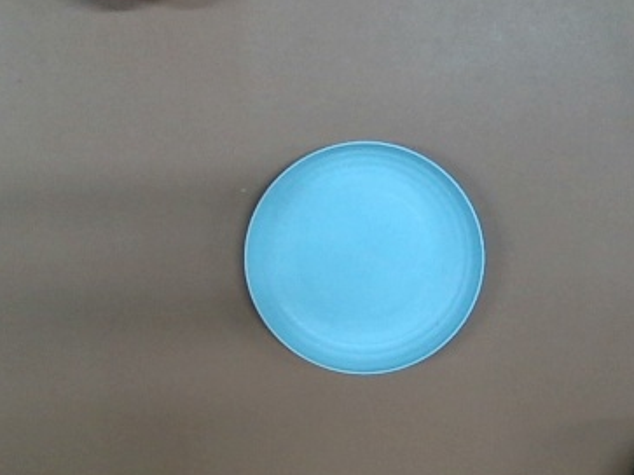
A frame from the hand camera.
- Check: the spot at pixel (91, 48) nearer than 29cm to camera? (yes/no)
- No
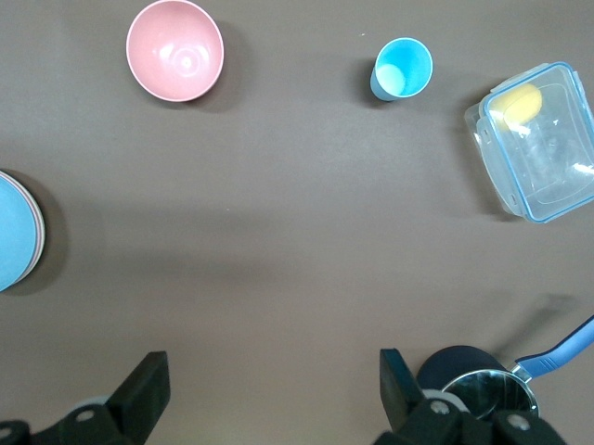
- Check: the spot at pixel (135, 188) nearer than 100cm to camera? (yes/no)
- Yes
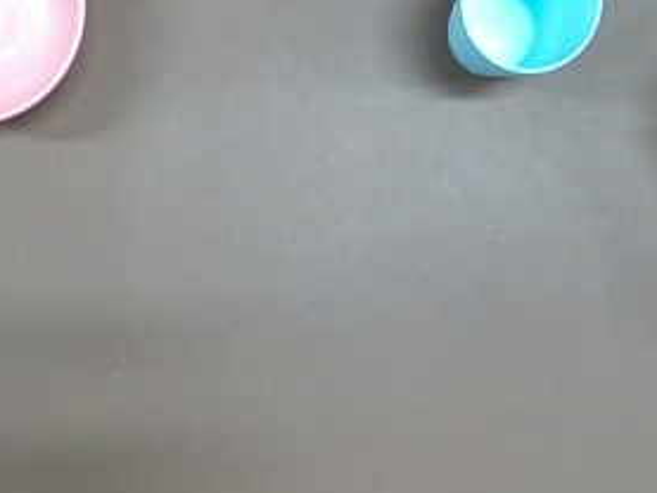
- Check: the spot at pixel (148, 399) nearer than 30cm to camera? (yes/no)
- No
